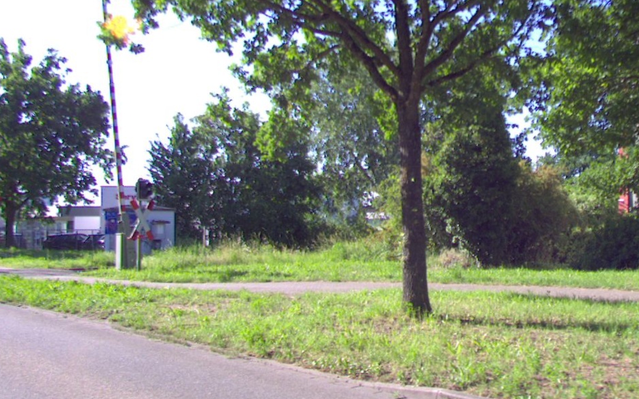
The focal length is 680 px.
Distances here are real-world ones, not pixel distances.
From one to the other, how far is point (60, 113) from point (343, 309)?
135 feet

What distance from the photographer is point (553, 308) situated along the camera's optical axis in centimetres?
1054

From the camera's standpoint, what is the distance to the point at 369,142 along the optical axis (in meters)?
47.4

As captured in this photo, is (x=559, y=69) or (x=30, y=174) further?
(x=30, y=174)

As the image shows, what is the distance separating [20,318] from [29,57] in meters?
43.1

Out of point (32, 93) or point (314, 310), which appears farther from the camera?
point (32, 93)

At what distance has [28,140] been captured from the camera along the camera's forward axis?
150 ft

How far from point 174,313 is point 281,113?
4.91m

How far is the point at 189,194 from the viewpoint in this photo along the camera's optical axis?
4181 cm

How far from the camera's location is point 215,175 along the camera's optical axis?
4268 centimetres

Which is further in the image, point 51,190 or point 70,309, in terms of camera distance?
point 51,190

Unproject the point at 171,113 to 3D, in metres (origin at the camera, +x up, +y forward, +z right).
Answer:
(5.21, 44.38, -9.03)

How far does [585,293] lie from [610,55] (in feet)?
14.9

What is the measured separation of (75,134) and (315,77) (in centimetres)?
3648

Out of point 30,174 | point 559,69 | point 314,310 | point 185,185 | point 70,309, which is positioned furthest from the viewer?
point 30,174

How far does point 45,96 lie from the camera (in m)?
47.5

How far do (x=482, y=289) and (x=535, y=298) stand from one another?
118 cm

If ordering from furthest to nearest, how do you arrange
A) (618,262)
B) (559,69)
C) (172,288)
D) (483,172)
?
(483,172) → (618,262) → (172,288) → (559,69)

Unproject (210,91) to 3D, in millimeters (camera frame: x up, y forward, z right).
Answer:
(1798, 12009, -1791)

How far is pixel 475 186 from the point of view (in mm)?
20895

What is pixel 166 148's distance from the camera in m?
44.7

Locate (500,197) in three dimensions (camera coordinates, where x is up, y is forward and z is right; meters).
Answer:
(0.08, 21.03, 5.79)

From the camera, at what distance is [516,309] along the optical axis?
10310mm
